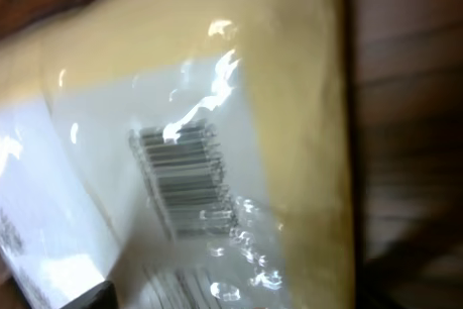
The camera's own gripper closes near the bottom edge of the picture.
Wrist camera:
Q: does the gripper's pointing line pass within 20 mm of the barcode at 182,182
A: no
